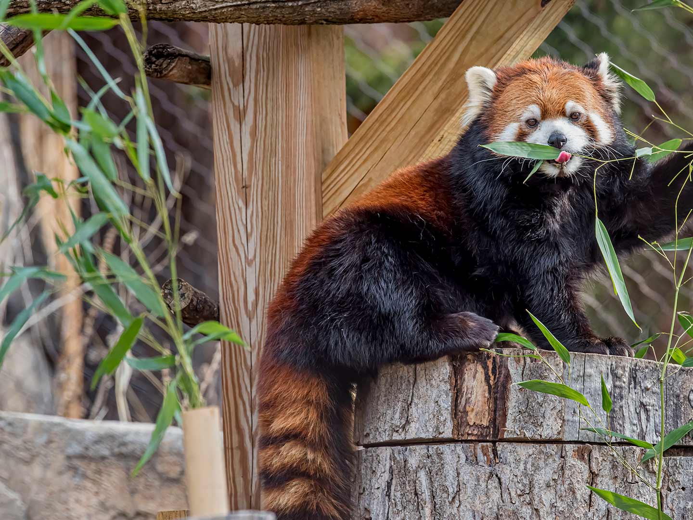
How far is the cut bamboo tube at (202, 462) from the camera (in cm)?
557.2
